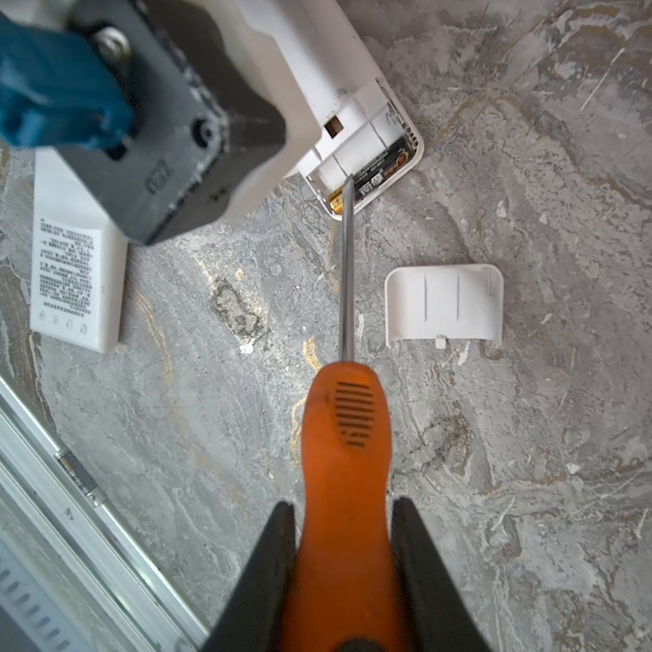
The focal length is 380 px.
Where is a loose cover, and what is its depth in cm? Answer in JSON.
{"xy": [443, 304], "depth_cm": 18.9}
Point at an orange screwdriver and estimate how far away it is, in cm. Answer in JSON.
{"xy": [344, 436], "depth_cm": 8.7}
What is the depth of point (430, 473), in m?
0.212
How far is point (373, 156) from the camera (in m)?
0.176
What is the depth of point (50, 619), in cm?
28.0
